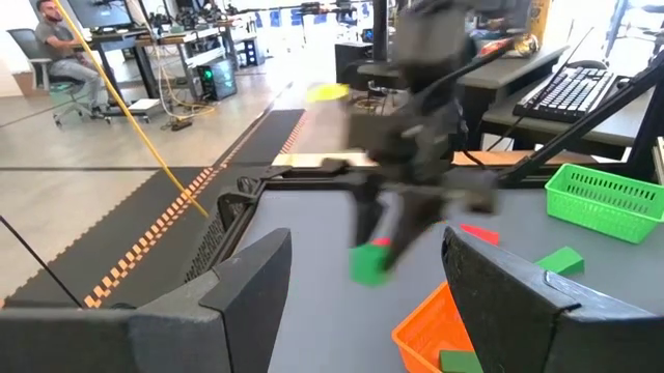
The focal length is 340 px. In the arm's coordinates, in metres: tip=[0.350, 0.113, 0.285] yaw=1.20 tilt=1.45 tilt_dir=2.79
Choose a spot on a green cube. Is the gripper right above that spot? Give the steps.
Green cube: pixel (367, 255)
Spot straight below the gripper: below the picture
Offset right in the picture: about 0.007 m
Offset up in the picture: about 0.174 m
Picture right, in the arm's axes = (cos(yaw), sin(yaw)) = (cos(1.20), sin(1.20)) = (0.362, 0.932)
Picture up, in the arm's axes = (-sin(yaw), cos(yaw)) = (-0.932, 0.362)
Move = offset right * picture right + offset up * picture up = 0.007 * (0.362, 0.932) + 0.174 * (-0.932, 0.362) = (-0.160, 0.070) m
Target = tip + move = (0.350, 0.113) + (-0.160, 0.070) = (0.190, 0.183) m
Distance to move = sqrt((-0.160)^2 + 0.070^2) = 0.175 m
Lined up (within 0.02 m)? 0.175 >= 0.02, so no
